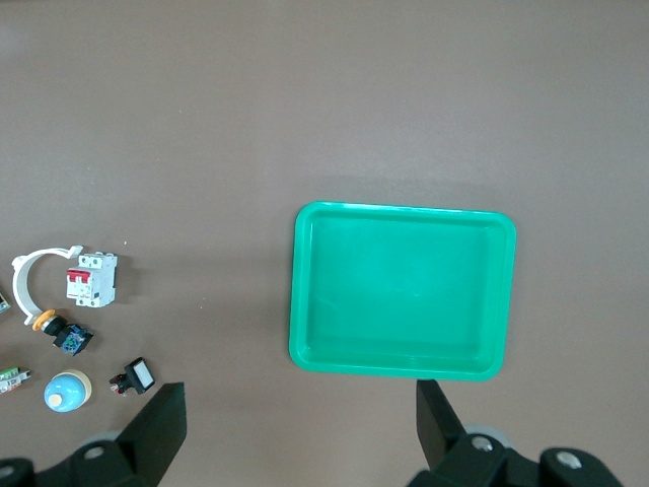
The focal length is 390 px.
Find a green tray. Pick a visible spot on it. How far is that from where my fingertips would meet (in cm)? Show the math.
Where the fingertips would meet: pixel (301, 388), depth ≈ 16.4 cm
Green tray: pixel (402, 288), depth ≈ 62.0 cm
Forward = object depth − fingertip depth = 62.0 − 16.4 = 45.6 cm
Right of the fingertips ≈ 12.9 cm
Down from the fingertips ≈ 0.9 cm
Total distance = √(forward² + right² + down²) = √(45.6² + 12.9² + 0.9²) = 47.4 cm
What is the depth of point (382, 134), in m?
0.599
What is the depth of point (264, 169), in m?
0.608
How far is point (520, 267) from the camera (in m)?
0.613
